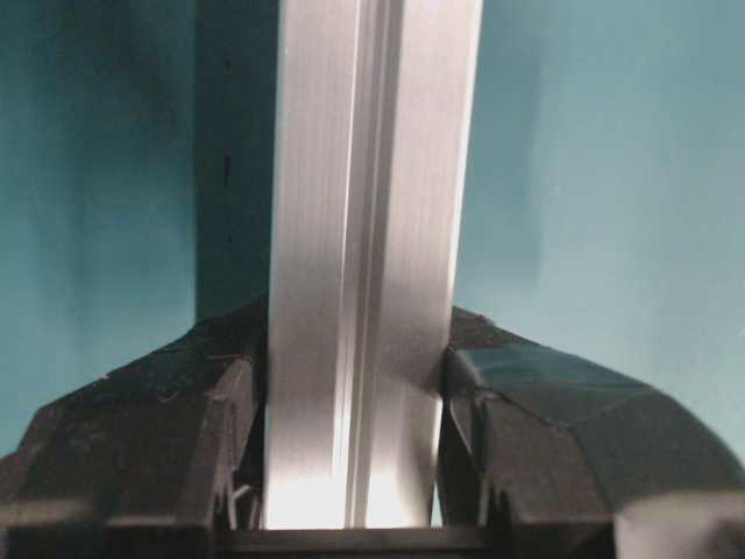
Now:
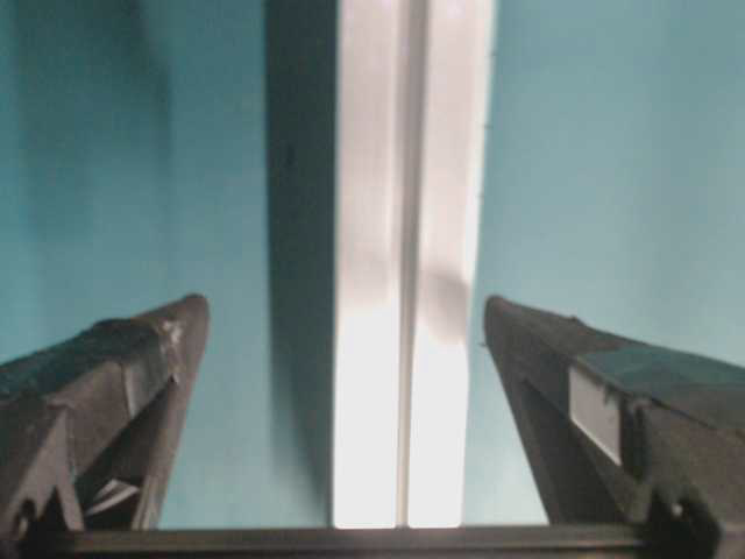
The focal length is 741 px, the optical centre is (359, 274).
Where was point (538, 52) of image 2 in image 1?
[561, 67]
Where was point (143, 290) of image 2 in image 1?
[42, 332]
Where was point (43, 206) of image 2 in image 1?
out of view
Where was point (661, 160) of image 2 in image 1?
[701, 211]
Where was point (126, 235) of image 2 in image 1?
[22, 263]
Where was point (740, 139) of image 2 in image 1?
out of view
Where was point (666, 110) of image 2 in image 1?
[713, 150]
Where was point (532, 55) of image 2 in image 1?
[554, 69]
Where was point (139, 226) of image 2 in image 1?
[39, 252]
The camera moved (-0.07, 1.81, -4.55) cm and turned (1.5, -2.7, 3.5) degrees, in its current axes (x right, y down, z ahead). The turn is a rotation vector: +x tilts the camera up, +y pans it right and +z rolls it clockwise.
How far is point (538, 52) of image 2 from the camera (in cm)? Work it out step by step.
Same point in image 1: (561, 67)
Lens distortion: small
With the camera's turn undone = (561, 67) rotated by (-1.5, 2.7, -3.5) degrees = (585, 72)
Shift in x = 585 − 538 = 47 px
Pixels from centre = 585 − 359 = 226 px
Depth = (focal length × move right − pixels from centre × move ahead) / shift = (741 × (-0.07) − 226 × (-4.55)) / 47 = (-51.87 − (-1028.3)) / 47 = 976.43 / 47 = 20.8 cm
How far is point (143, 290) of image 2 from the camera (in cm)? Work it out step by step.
Same point in image 1: (42, 332)
Lens distortion: small
With the camera's turn undone = (42, 332) rotated by (-1.5, 2.7, -3.5) degrees = (86, 368)
Shift in y = 368 − 290 = 78 px
Pixels from centre = 368 − 274 = 94 px
Depth = (focal length × move down − pixels from centre × move ahead) / shift = (741 × 1.81 − 94 × (-4.55)) / 78 = (1341.21 − (-427.7)) / 78 = 1768.91 / 78 = 22.7 cm
